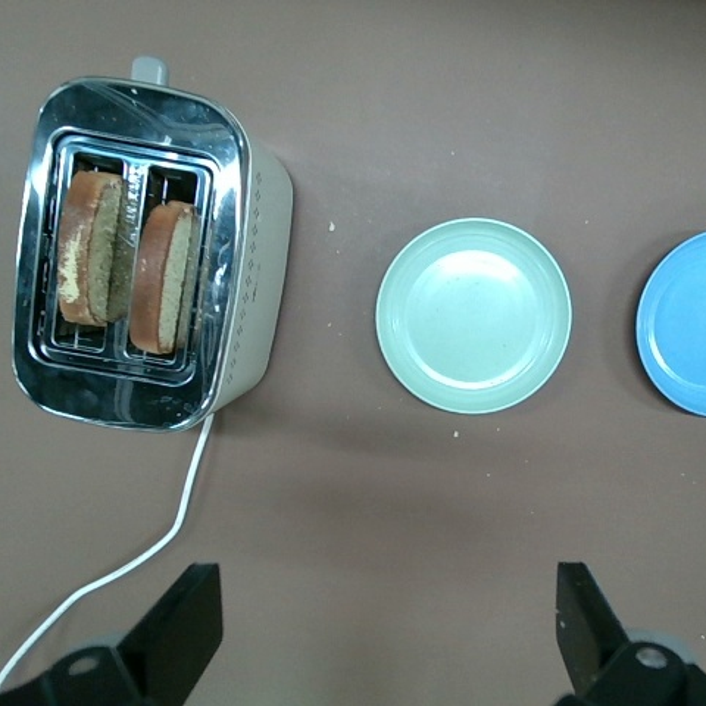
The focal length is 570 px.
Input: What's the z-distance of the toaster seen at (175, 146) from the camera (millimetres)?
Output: 396 mm.
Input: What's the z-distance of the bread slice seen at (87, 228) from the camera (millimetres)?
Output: 359 mm.
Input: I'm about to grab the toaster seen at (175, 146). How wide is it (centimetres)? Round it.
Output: 21 cm.
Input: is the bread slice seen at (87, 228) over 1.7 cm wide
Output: Yes.
